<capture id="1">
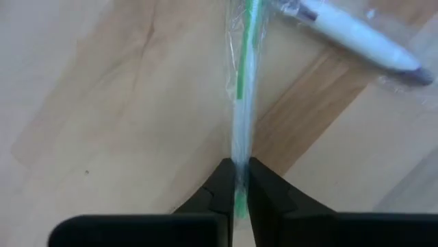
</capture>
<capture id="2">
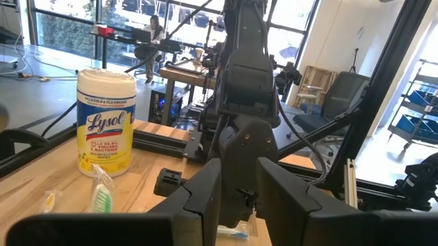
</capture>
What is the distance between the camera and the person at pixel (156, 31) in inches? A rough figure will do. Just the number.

148

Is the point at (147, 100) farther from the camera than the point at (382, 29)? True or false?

False

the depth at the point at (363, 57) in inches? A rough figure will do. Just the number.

162

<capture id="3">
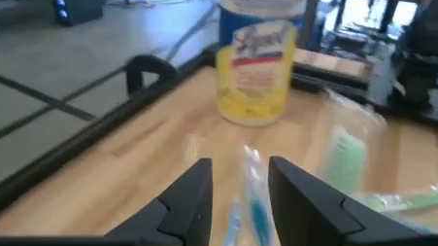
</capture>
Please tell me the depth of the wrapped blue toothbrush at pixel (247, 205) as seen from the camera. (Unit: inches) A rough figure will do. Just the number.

13

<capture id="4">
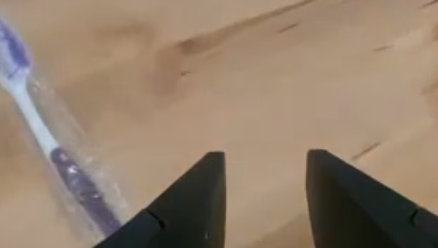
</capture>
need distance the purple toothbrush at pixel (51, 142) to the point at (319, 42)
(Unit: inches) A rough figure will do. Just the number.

6

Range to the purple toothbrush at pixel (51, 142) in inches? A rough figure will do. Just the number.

8

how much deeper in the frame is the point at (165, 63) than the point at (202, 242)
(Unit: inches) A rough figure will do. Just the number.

6

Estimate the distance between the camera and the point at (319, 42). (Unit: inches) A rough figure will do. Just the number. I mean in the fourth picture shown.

10

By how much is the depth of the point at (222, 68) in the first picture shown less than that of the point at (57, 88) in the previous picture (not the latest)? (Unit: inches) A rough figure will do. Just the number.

82

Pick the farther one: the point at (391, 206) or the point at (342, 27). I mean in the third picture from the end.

point at (342, 27)

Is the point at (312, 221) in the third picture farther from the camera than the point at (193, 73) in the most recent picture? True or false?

False

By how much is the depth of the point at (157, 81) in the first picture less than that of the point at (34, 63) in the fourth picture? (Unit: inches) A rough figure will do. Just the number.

4

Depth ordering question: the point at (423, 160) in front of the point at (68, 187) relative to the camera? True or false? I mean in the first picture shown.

True

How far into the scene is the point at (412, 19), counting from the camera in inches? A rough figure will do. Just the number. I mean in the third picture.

18

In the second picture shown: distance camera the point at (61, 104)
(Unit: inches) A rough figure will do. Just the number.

107

